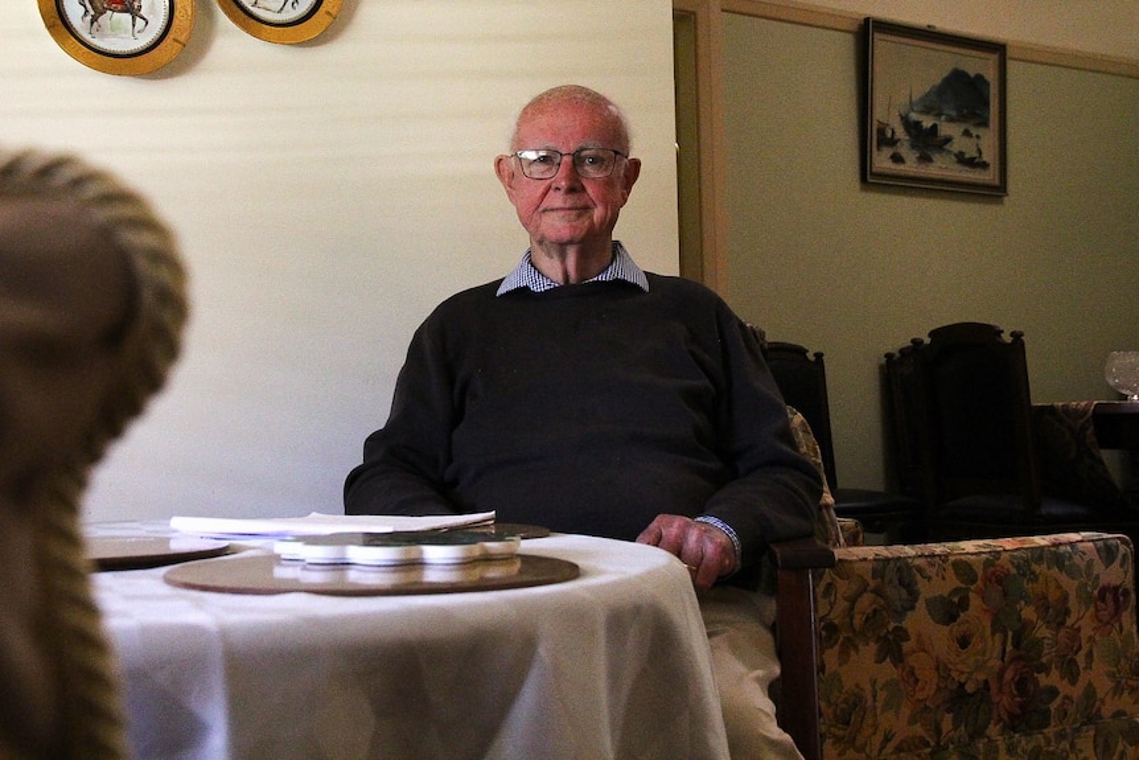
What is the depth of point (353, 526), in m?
1.23
